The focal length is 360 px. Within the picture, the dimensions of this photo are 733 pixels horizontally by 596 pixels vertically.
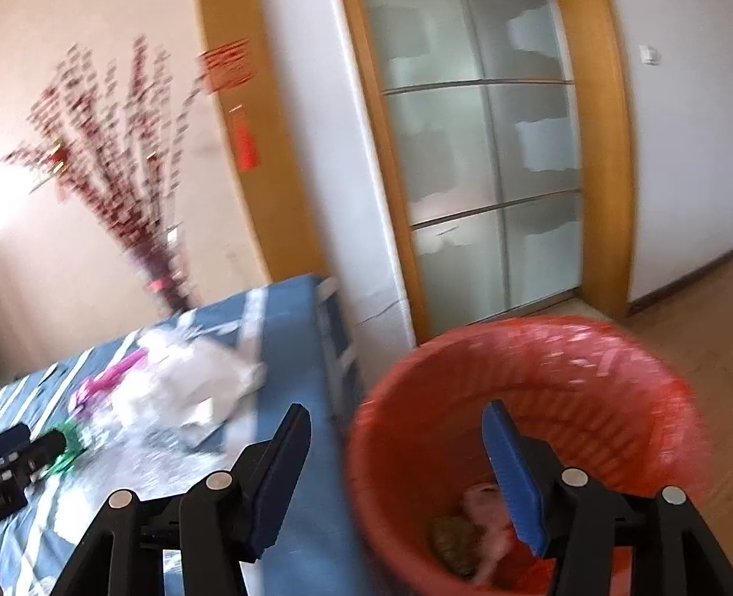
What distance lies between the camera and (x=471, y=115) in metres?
1.181

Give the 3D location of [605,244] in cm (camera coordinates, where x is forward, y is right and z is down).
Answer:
(131.0, 104.1, -25.3)

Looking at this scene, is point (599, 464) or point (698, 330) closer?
point (599, 464)

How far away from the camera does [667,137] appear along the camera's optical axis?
103.2cm

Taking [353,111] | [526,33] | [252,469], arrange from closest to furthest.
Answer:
[252,469] < [353,111] < [526,33]

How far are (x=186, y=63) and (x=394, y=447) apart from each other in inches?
38.29

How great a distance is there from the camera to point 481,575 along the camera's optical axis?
0.261 metres

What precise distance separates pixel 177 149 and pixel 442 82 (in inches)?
35.92

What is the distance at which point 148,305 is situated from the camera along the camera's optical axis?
0.932m

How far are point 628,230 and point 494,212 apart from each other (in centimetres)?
58.1

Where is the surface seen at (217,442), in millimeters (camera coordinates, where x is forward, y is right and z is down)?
(275, -132, 123)

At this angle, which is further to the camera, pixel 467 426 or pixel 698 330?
pixel 698 330

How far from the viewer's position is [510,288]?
1527 millimetres

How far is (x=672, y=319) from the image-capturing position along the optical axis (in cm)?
125.0

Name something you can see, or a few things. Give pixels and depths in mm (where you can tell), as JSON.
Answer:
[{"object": "plastic bag", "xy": [195, 376], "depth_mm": 315}, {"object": "frosted glass door", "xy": [486, 144]}]

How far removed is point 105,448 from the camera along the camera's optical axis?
287 millimetres

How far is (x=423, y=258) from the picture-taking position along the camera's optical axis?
4.546 ft

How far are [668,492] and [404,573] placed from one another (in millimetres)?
158
